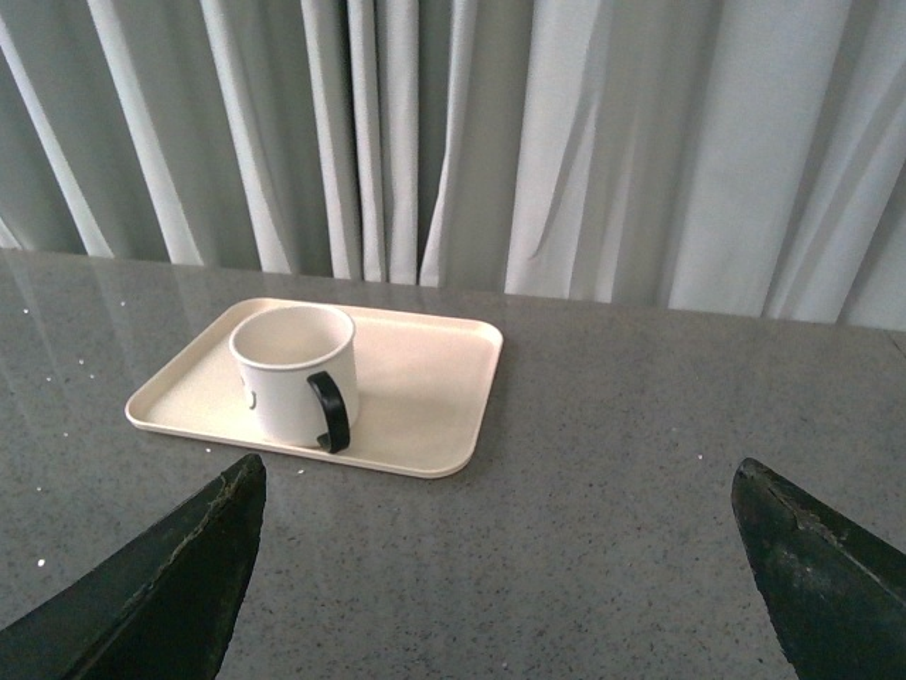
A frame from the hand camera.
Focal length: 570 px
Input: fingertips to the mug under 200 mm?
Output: nope
